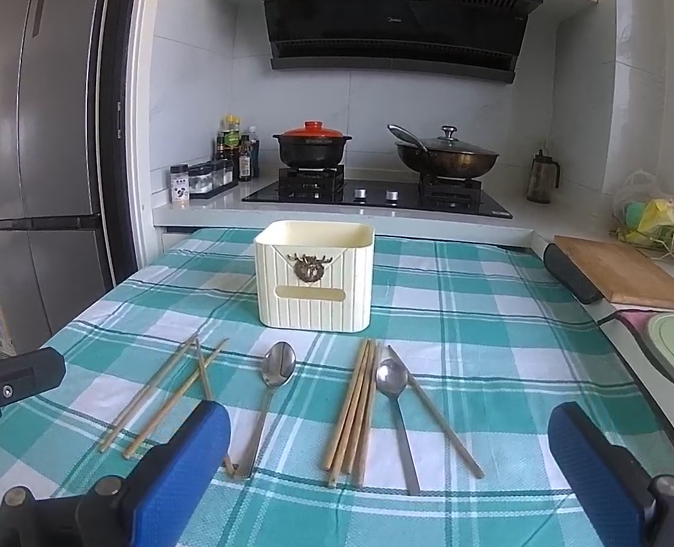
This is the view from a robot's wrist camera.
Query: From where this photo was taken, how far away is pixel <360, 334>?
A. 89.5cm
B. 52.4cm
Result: B
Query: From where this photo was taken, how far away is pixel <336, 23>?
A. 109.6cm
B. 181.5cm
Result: A
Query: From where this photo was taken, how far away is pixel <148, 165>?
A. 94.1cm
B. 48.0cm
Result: A
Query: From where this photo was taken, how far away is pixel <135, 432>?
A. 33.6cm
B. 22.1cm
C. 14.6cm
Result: A
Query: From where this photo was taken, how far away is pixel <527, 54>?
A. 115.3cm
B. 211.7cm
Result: A
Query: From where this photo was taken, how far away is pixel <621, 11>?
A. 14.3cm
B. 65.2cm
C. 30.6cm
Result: B
